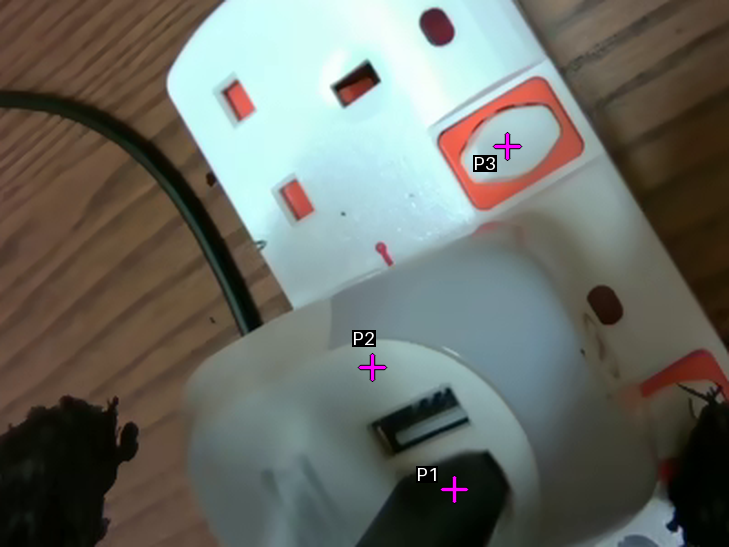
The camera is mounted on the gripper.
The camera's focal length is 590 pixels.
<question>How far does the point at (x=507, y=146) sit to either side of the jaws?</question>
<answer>Right by 1.7cm.</answer>
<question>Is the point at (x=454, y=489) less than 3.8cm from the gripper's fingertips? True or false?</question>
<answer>True.</answer>
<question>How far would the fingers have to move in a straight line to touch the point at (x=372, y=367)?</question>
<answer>2.5cm.</answer>
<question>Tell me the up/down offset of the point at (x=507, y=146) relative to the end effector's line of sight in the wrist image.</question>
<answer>Up by 4.0cm.</answer>
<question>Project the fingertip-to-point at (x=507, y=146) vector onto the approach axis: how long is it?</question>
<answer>2.5cm.</answer>
